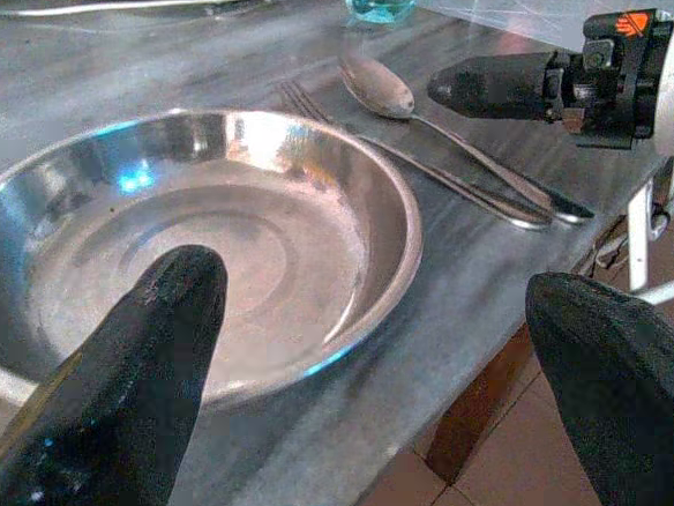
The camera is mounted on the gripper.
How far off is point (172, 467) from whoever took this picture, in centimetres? Close to 7.7 centimetres.
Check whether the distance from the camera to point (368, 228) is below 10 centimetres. No
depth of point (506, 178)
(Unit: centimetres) Looks like 25.7 centimetres.
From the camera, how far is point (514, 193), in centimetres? The depth is 24.8 centimetres.
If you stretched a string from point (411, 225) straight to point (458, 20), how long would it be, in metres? It's about 0.397 metres.
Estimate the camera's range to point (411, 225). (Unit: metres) It's roughly 0.177 metres from the lens.
